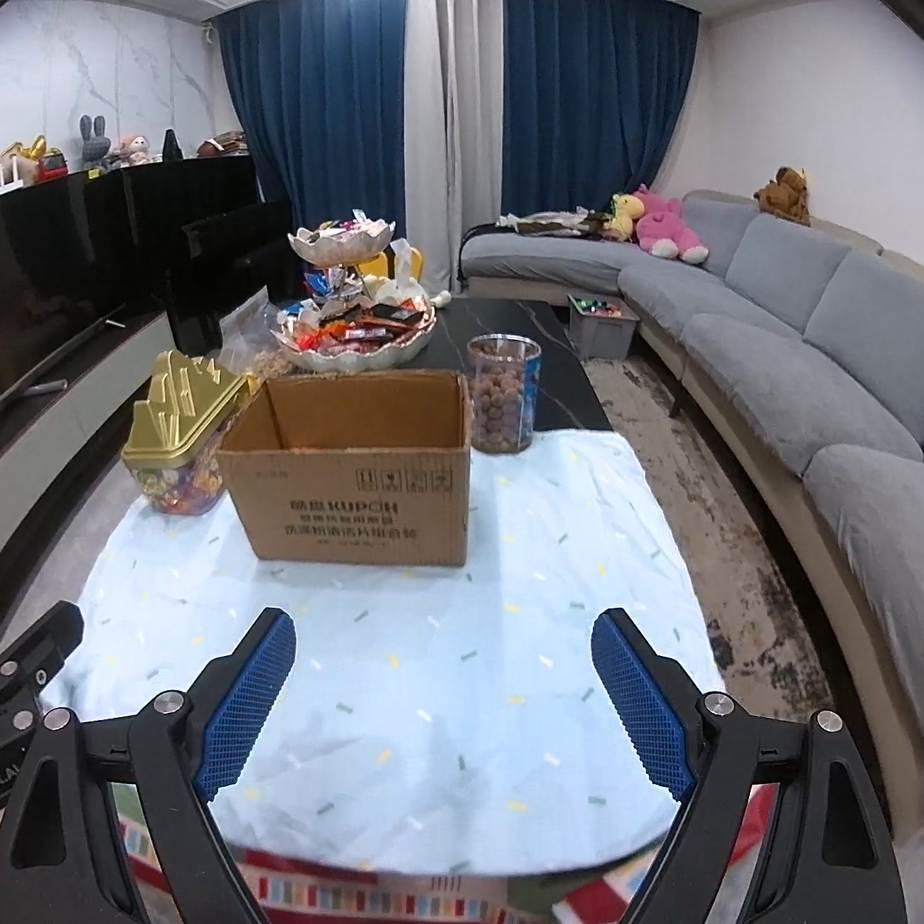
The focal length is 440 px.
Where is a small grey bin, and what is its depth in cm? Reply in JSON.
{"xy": [600, 338], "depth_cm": 172.0}
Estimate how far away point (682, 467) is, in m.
1.212
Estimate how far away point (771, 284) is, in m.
1.327
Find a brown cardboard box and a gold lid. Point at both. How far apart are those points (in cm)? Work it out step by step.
Brown cardboard box: at (332, 466), depth ≈ 36.5 cm
Gold lid: at (194, 396), depth ≈ 50.0 cm
Gap across the image ≈ 25.4 cm
Depth gap = 50.0 - 36.5 = 13.5 cm
Total distance = sqrt(gap across the image^2 + depth gap^2) = sqrt(25.4^2 + 13.5^2) = 28.8 cm
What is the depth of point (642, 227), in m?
1.986
